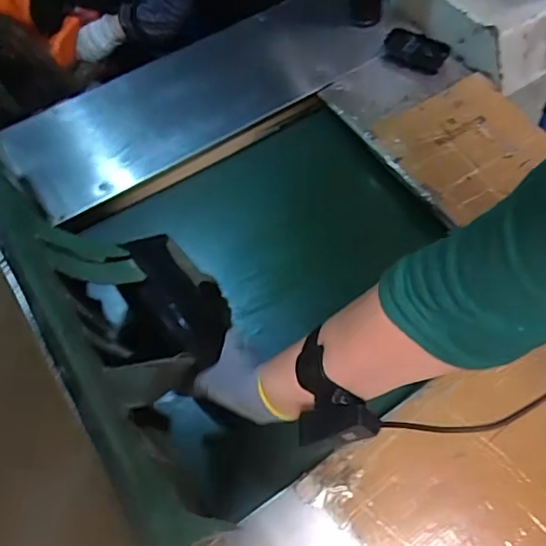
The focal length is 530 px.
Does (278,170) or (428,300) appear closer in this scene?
(428,300)

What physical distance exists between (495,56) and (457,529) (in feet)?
2.47

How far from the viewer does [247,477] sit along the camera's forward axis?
2.207 feet

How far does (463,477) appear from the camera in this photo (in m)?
0.60

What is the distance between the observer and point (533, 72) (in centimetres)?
93.2

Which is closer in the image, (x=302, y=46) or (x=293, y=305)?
(x=293, y=305)

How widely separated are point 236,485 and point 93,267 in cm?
32.4

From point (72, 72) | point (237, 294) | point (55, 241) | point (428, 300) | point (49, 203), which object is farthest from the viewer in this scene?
point (72, 72)

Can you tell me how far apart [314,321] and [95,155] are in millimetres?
485

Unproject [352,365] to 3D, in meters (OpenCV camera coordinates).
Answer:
(0.069, 0.079, 0.447)

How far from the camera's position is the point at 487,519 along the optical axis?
0.58 meters

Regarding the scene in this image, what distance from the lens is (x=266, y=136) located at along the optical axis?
3.052 feet

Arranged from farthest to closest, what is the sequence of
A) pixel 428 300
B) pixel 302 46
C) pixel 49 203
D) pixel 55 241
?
pixel 302 46
pixel 49 203
pixel 55 241
pixel 428 300

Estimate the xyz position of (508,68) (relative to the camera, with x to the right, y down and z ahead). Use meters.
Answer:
(0.410, -0.354, 0.898)

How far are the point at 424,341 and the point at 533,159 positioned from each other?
57.5 centimetres

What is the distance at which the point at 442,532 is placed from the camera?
0.58 meters

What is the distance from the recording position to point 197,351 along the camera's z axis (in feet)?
2.21

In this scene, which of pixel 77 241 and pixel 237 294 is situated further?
pixel 237 294

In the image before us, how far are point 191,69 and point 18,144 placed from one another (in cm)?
32.4

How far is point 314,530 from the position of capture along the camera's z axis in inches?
23.46

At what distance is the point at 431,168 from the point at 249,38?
1.497 feet

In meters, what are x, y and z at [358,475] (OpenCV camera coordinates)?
(0.102, 0.238, 0.614)

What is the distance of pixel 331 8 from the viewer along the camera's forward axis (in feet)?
3.53
